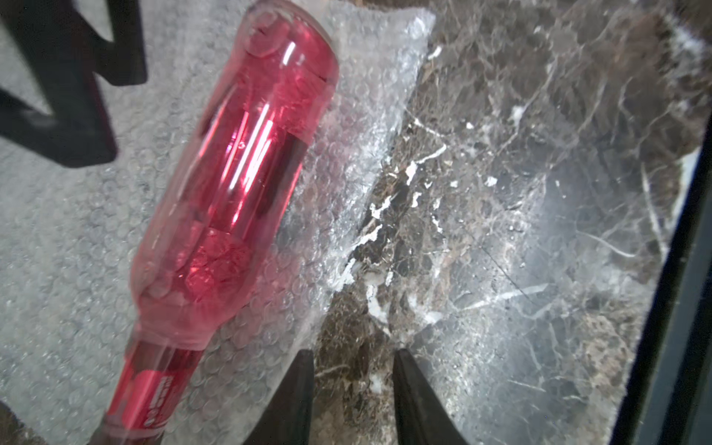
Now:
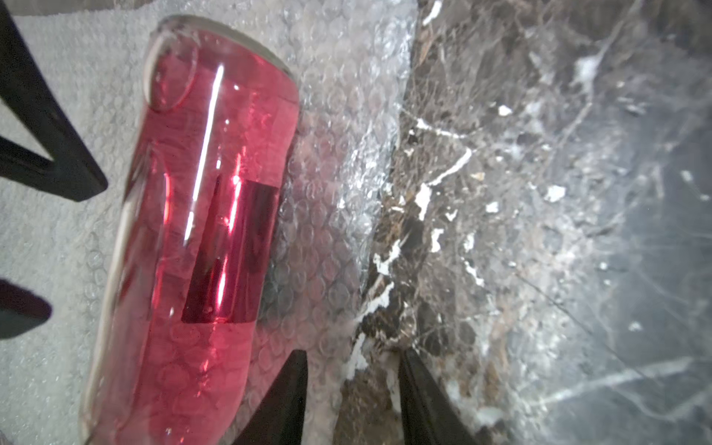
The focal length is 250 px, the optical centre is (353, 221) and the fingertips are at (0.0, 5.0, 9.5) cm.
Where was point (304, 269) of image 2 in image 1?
[316, 206]
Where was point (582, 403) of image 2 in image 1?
[489, 309]
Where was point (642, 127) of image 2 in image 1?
[540, 152]
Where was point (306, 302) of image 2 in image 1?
[315, 230]
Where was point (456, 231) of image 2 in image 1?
[429, 195]
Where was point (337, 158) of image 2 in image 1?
[357, 130]
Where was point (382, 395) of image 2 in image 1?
[362, 303]
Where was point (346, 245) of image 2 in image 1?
[354, 192]
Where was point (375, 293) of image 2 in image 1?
[368, 230]
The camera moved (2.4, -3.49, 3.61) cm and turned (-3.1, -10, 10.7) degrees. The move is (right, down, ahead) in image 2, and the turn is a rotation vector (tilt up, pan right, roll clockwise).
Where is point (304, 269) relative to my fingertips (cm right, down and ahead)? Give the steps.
Same point in image 1: (316, 206)
Lens distortion: small
With the camera's turn undone = (316, 206) rotated by (3.1, 10, -10.7) degrees = (356, 196)
Parallax in y = 196 - 269 = -73 px
Pixels from centre = 196 - 221 = -25 px
Depth = (focal length · move down - pixels from centre · move ahead) / parallax = (250 · (-3.49) - (-25) · 3.61) / (-73) = (-872.5 - (-90.25)) / (-73) = -782.25 / (-73) = 10.7 cm
Right of the camera ≈ -2.1 cm
Down from the camera ≈ 1.9 cm
From the fingertips = (right, down, depth) - fingertips = (-2.1, 1.9, 10.7) - (0.0, 5.0, 9.5) = (-2.1, -3.1, 1.2) cm
Would closing now pinch that exact spot? no
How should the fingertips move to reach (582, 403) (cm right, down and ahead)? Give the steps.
Same point in image 1: (489, 309)
Lens distortion: small
With the camera's turn undone = (489, 309) rotated by (3.1, 10, -10.7) degrees = (564, 270)
Parallax in y = 270 - 403 = -133 px
Pixels from centre = 270 - 221 = 49 px
Depth = (focal length · move down - pixels from centre · move ahead) / parallax = (250 · (-3.49) - 49 · 3.61) / (-133) = (-872.5 - 176.89) / (-133) = -1049.39 / (-133) = 7.9 cm
Right of the camera ≈ 7.3 cm
Down from the camera ≈ 5.4 cm
From the fingertips = (right, down, depth) - fingertips = (7.3, 5.4, 7.9) - (0.0, 5.0, 9.5) = (7.3, 0.4, -1.6) cm
Would closing now pinch that exact spot? no
